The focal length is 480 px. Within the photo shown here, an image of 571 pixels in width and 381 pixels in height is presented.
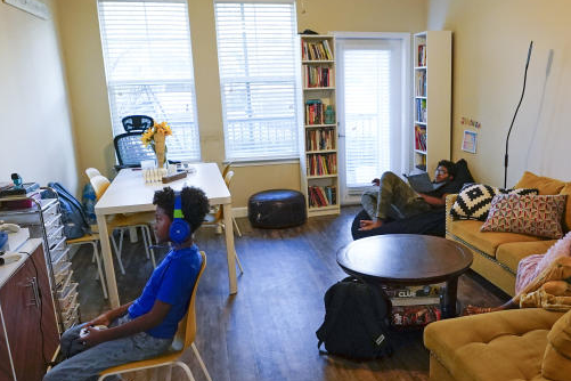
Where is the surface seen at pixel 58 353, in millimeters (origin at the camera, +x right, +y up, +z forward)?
(-1261, -917, 2798)

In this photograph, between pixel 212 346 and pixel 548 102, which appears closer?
pixel 212 346

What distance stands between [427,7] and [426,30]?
0.27 metres

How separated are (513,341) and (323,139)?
4.03 m

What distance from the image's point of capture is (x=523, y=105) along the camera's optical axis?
4060 millimetres

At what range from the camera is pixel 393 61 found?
5.88 meters

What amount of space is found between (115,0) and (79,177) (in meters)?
1.91

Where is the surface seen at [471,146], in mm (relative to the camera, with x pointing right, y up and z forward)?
(2017, 472, 4962)

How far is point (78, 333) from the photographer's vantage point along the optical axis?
2.16 meters

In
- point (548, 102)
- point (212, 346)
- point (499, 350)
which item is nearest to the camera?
point (499, 350)

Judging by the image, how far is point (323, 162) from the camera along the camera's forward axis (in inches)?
227

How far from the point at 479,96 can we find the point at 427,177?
0.98 metres

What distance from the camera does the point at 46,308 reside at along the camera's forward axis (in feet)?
8.73

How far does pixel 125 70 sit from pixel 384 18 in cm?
306

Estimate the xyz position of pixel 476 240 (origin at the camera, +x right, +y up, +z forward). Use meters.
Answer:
(1.42, -0.37, 3.38)

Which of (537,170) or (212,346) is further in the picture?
(537,170)

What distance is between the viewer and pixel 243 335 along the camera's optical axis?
9.99 ft

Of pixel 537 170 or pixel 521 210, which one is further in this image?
pixel 537 170

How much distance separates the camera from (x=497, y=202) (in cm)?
341

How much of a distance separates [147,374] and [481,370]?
1.81 metres

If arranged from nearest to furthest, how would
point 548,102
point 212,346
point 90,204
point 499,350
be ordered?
point 499,350 → point 212,346 → point 548,102 → point 90,204

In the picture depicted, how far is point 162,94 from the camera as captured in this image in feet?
18.0

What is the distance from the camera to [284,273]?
3996 mm
